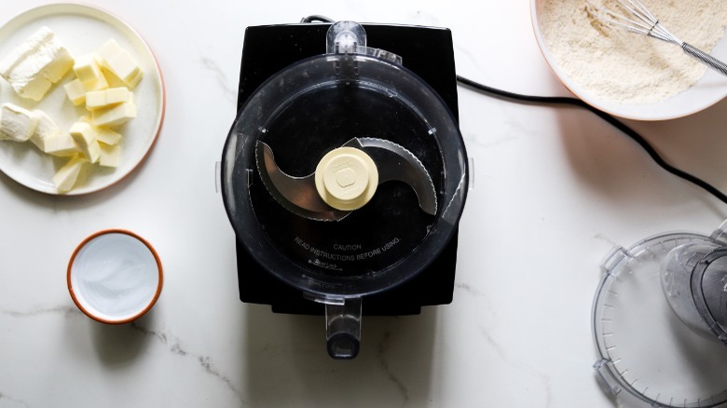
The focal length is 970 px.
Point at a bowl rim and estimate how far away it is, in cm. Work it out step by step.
Position in the image: (89, 311)
Edge pixels: (67, 268), (162, 283)
Size in pixels = sqrt((162 - 67)**2 + (283 - 268)**2) = 96 px
Actual size ~ 9.1 cm
Depth = focal length * actual size / size in pixels = 970 * 9.1 / 96 = 91.9 cm
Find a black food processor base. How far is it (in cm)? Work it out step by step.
Position in the image: (421, 62)
Edge pixels: (326, 23), (365, 314)
Size in pixels = sqrt((365 - 326)**2 + (314 - 23)**2) = 294 px
Actual size ~ 25.8 cm
Depth = focal length * actual size / size in pixels = 970 * 25.8 / 294 = 85.1 cm
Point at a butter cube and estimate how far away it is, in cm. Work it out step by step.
Position in the image: (119, 62)
Edge pixels: (102, 46), (138, 81)
Size in pixels = sqrt((138 - 102)**2 + (81 - 46)**2) = 50 px
Actual size ~ 4.9 cm
Depth = focal length * actual size / size in pixels = 970 * 4.9 / 50 = 95.1 cm
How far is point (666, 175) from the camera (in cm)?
96.9
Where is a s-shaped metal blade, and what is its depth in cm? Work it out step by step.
Position in the image: (311, 192)
Edge pixels: (263, 183), (427, 171)
Size in pixels = sqrt((427 - 263)**2 + (183 - 171)**2) = 164 px
Actual size ~ 13.9 cm
Depth = focal length * actual size / size in pixels = 970 * 13.9 / 164 = 82.2 cm
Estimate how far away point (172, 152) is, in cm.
96.1
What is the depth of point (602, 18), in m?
0.943
